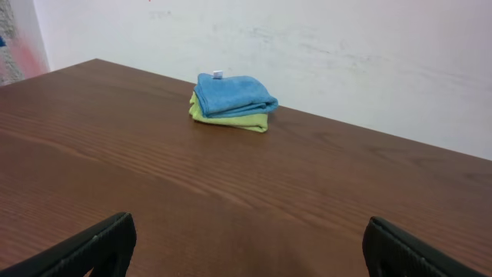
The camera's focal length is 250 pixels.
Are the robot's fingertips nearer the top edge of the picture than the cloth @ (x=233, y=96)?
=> no
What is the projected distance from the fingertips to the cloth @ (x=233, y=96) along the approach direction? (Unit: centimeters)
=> 40.2
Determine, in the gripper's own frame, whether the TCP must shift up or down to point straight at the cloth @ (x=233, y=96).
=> down
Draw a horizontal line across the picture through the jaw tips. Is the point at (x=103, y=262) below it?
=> yes
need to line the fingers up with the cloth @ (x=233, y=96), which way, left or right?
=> left
